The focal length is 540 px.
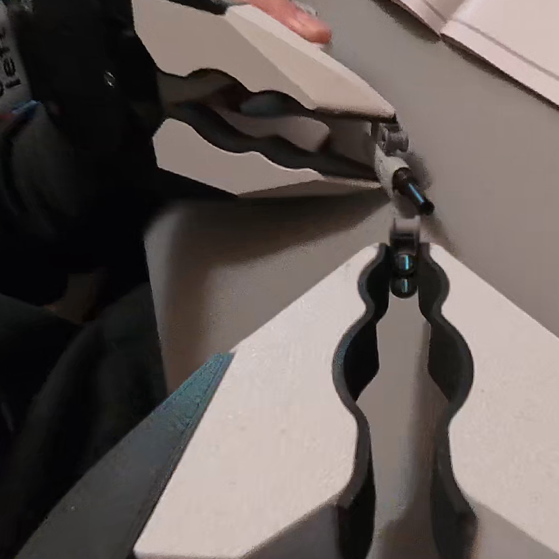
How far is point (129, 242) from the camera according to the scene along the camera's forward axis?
450mm

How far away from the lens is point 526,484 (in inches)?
2.57

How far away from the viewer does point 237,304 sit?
0.861 ft

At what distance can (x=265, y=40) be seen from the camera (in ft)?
0.625

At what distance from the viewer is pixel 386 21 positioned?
25.0 centimetres

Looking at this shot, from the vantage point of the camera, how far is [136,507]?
7.3cm

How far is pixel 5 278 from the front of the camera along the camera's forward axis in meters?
0.441

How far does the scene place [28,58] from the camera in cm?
25.5

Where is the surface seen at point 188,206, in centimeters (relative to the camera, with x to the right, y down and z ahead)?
(-5.0, -4.3, 35.3)

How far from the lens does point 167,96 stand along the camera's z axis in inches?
9.67

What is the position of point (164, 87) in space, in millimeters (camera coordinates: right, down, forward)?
(-43, -78, 243)

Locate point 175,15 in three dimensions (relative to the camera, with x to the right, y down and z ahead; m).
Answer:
(-0.033, -0.091, 0.204)
